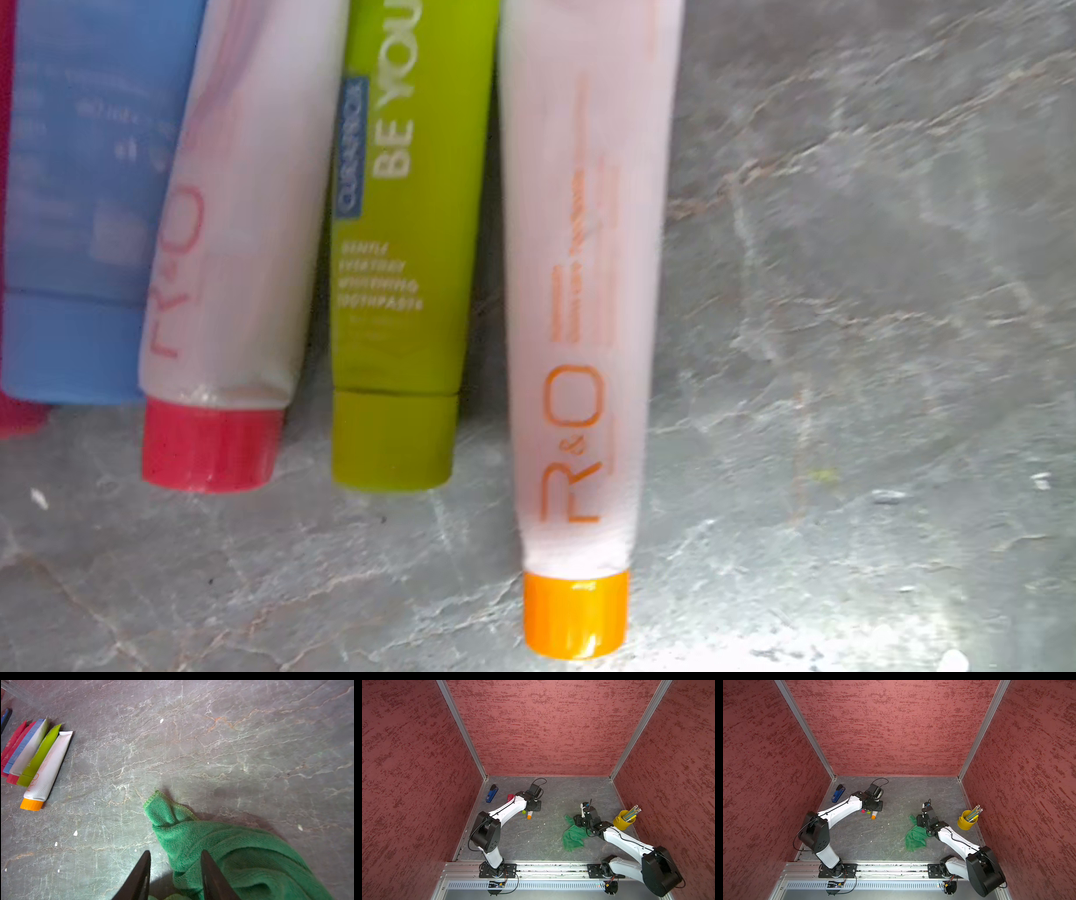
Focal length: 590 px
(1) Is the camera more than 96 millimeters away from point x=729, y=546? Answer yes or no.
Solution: yes
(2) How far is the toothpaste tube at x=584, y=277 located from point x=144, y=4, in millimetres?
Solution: about 114 millimeters
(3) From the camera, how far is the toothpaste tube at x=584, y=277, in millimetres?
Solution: about 150 millimeters
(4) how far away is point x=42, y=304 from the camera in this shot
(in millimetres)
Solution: about 152 millimeters
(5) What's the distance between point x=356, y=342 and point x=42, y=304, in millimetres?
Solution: about 65 millimeters
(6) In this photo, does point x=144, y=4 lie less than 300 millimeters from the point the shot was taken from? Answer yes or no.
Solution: yes
